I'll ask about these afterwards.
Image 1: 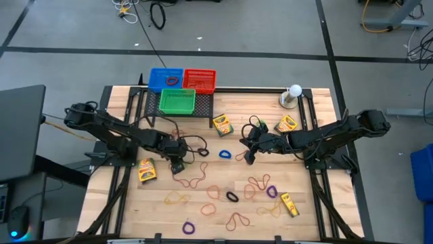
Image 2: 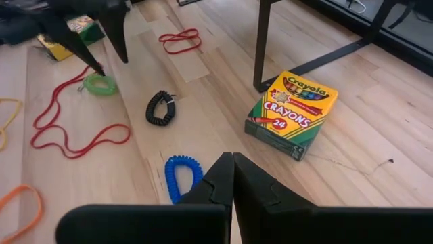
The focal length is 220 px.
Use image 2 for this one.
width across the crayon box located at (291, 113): 7.3cm
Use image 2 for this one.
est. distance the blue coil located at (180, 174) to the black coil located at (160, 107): 10.6cm
